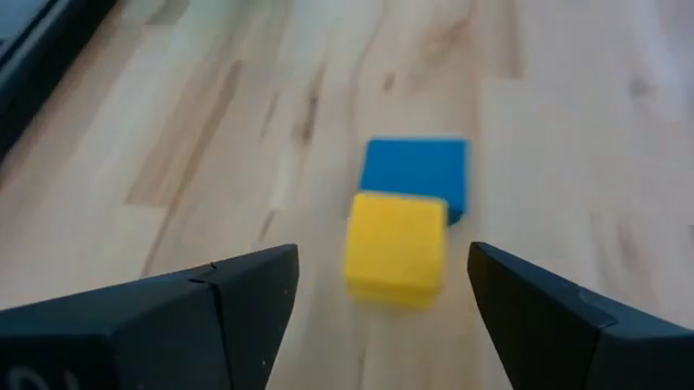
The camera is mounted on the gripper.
To line the hand up with the blue cube at column 418, row 177, how far left or right, and how far up or down, in cm? A rough figure will do.
-> right: 1 cm, up: 2 cm
if the hand moves 4 cm straight ahead, does it still fall short of the blue cube at column 418, row 177
[A] No
[B] Yes
-> A
Depth reading at the yellow cube at column 396, row 248?
[A] 17 cm
[B] 11 cm
-> B
